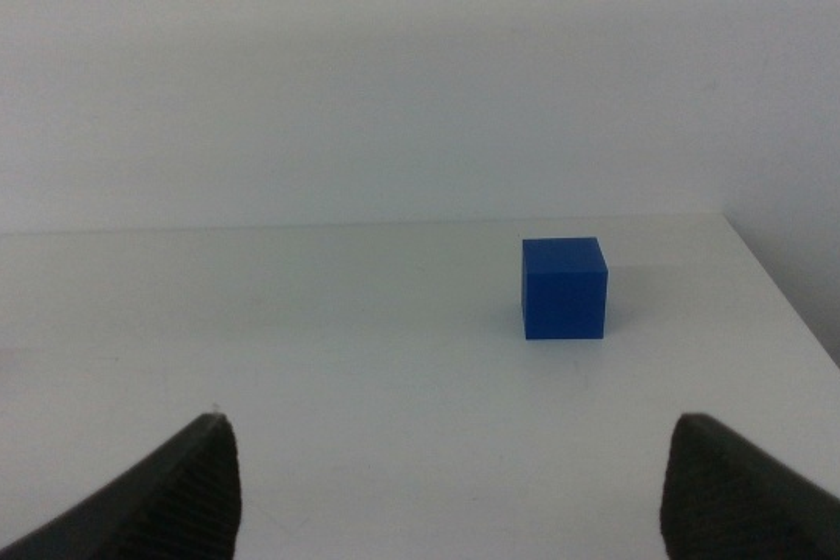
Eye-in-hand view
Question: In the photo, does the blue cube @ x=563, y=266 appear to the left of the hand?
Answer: no

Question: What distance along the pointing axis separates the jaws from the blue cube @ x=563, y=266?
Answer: 31.3 centimeters

